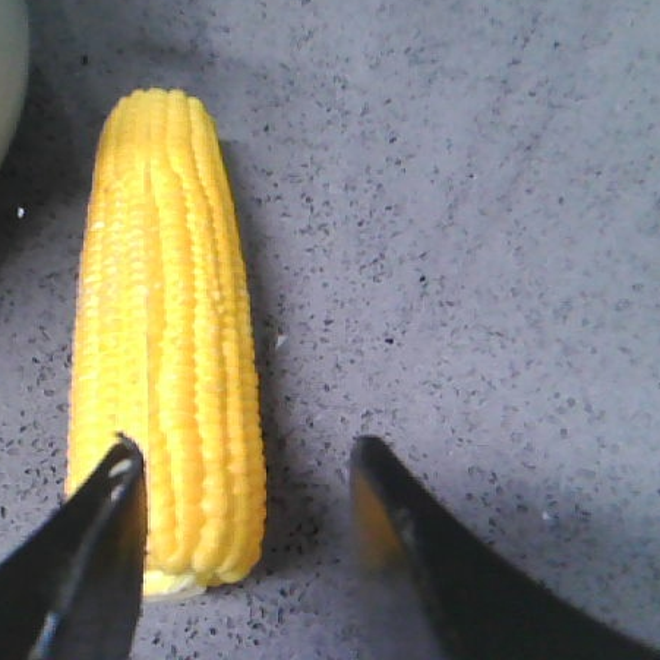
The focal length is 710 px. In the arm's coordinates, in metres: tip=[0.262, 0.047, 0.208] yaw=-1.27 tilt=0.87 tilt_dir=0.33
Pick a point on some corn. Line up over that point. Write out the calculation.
Corn: pixel (163, 331)
Spot straight below the gripper: (261, 558)
Error right in the image ≈ -0.024 m
Error up in the image ≈ 0.052 m
Image right, in the arm's axes = (cos(yaw), sin(yaw)) = (cos(-1.27), sin(-1.27)) = (0.296, -0.955)
Image up, in the arm's axes = (-sin(yaw), cos(yaw)) = (0.955, 0.296)
Move = error right × image right + error up × image up = -0.024 × (0.296, -0.955) + 0.052 × (0.955, 0.296) = (0.043, 0.038) m
Goal = tip + move = (0.262, 0.047) + (0.043, 0.038) = (0.305, 0.085) m
Distance to move = √(0.043² + 0.038²) = 0.057 m
Already lined up (within 0.02 m)? 0.057 ≥ 0.02, so no
